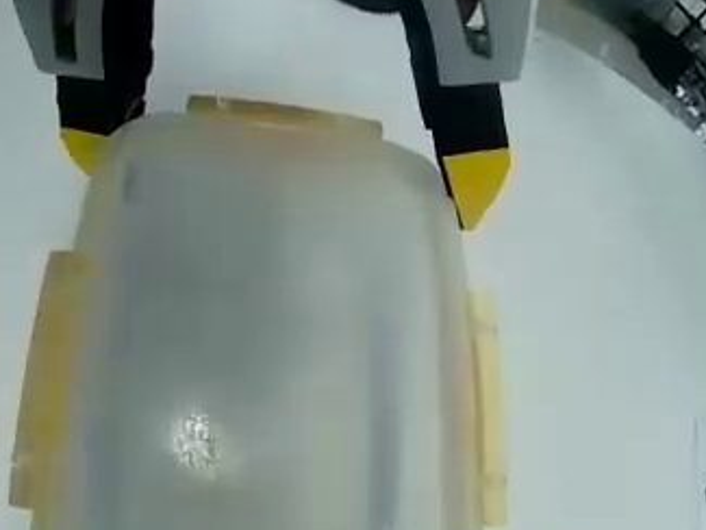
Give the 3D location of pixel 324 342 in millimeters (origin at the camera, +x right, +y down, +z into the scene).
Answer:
(-6, 17, 99)

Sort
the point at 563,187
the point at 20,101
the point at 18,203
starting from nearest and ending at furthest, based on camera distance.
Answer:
1. the point at 18,203
2. the point at 20,101
3. the point at 563,187

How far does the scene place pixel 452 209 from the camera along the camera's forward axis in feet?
0.44

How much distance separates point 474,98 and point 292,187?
0.170 ft

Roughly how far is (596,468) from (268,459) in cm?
20.4

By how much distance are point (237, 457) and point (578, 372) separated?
0.21 meters

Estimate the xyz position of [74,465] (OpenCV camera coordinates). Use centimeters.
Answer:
(-5.3, 3.7, 7.0)

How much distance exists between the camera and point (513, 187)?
280mm

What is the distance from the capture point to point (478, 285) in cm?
22.9

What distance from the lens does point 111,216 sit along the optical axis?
0.10 m

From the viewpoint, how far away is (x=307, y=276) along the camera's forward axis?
10.4cm

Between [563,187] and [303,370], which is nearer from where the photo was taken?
[303,370]

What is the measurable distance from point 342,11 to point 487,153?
278mm

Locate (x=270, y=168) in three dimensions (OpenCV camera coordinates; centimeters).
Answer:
(-2.0, -2.5, 11.4)

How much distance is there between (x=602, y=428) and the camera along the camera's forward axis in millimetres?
218

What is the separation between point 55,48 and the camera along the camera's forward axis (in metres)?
0.10

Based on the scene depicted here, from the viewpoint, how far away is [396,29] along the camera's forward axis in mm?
341

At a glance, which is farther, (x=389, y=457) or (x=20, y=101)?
(x=20, y=101)

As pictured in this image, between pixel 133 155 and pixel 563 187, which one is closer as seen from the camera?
pixel 133 155

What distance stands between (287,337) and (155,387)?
0.03 m

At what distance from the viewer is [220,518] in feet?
0.25

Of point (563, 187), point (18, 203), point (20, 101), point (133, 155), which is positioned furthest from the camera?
point (563, 187)

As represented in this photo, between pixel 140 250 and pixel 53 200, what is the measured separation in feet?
0.42
